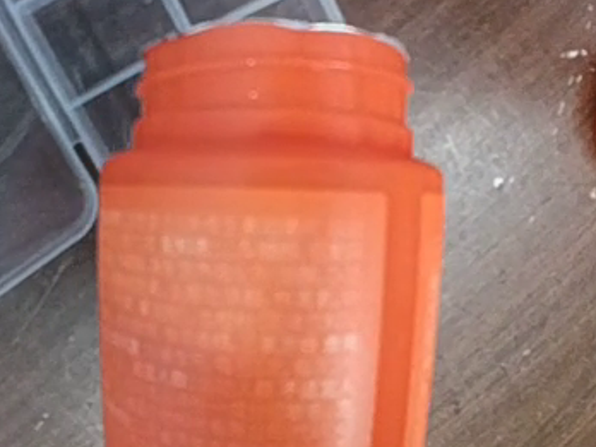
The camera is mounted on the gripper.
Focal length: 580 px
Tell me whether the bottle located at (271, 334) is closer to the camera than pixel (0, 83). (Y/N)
Y
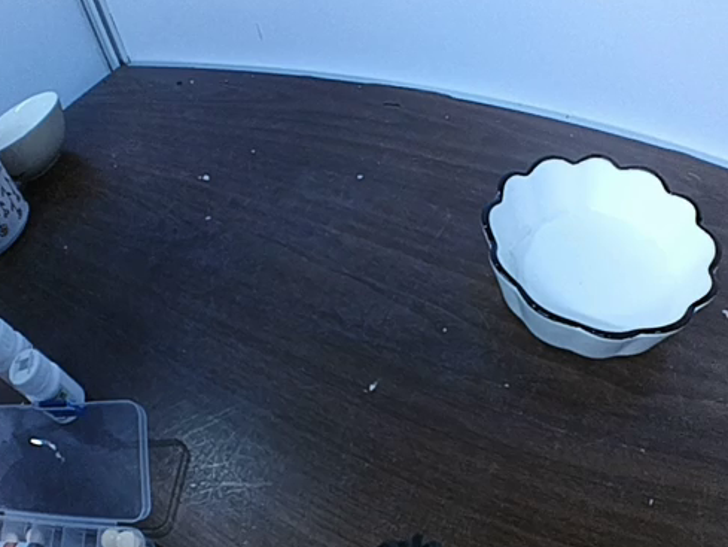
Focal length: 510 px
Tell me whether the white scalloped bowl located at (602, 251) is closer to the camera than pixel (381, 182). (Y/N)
Y
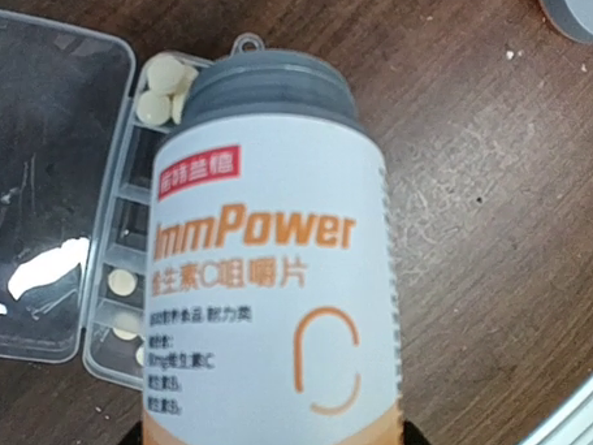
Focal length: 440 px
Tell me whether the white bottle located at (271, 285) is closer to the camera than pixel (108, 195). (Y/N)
Y
